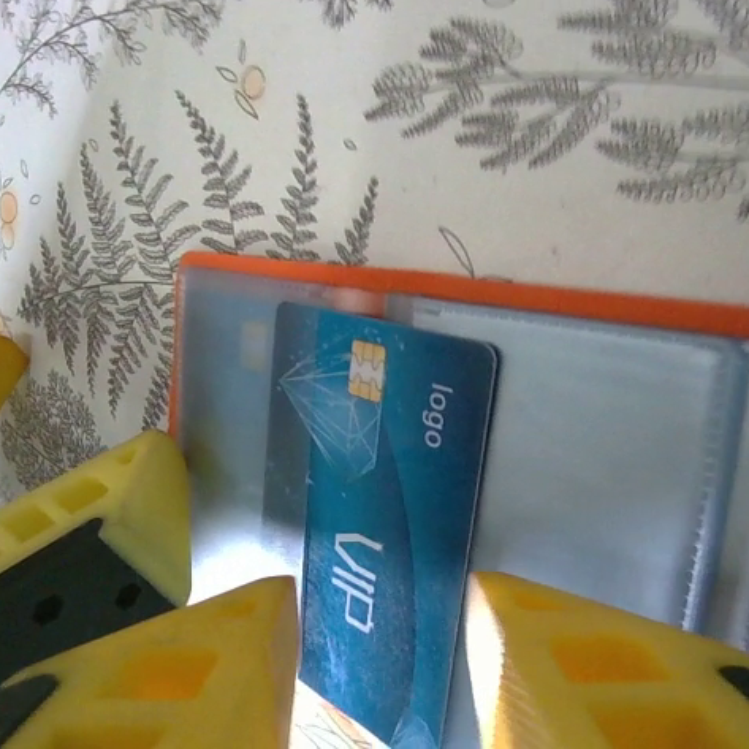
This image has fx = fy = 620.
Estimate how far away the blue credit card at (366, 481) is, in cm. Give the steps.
Actual size ≈ 8.5 cm
Edges: (332, 703), (391, 321)
Size in the image = √((391 - 332)² + (703 - 321)²) = 387 px
Distance from the camera = focal length × actual size / size in the image = 620 × 8.5 / 387 = 13.6 cm
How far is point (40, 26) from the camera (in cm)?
19.4
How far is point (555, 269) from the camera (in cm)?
10.9
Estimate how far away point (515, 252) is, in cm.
11.3
